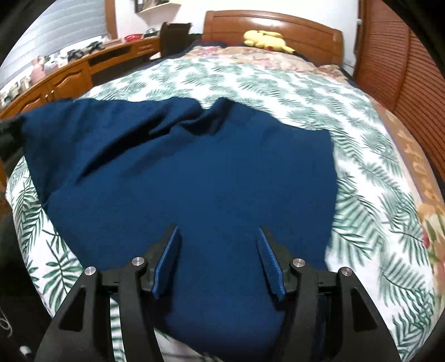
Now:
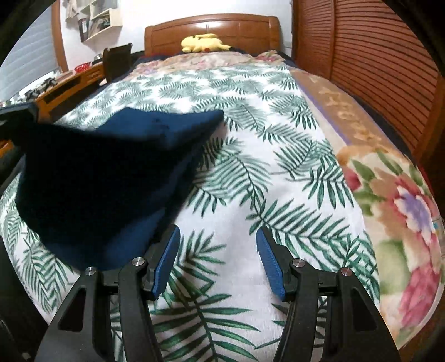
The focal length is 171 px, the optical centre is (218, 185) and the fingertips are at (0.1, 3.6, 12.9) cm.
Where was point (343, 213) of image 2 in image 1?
[423, 271]
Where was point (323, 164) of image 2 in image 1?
[411, 220]
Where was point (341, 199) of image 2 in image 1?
[422, 257]
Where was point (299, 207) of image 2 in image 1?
[400, 260]
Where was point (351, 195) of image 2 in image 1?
[426, 254]
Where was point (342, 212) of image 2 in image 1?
[422, 269]
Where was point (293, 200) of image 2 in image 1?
[395, 253]
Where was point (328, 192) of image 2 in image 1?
[414, 249]
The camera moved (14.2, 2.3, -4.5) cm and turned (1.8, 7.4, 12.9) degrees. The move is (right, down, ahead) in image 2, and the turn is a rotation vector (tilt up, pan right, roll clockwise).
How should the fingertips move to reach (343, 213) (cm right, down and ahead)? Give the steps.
Match in image 1: (423, 271)
Lens distortion: too large to triangulate
Estimated depth ≈ 14.2 cm
Right of the camera ≈ 13.1 cm
Down from the camera ≈ 3.0 cm
Offset = (right, down, depth) − fingertips = (13.1, 3.0, 14.2) − (0.1, 3.6, 12.9) = (13.0, -0.6, 1.3) cm
Is that point where the fingertips would close? no
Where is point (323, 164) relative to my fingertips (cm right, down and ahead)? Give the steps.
Match in image 1: (411, 220)
Lens distortion: too large to triangulate
Estimated depth ≈ 21.3 cm
Right of the camera ≈ 15.3 cm
Down from the camera ≈ -2.9 cm
Offset = (right, down, depth) − fingertips = (15.3, -2.9, 21.3) − (0.1, 3.6, 12.9) = (15.2, -6.5, 8.4) cm
Is that point where the fingertips would close? no
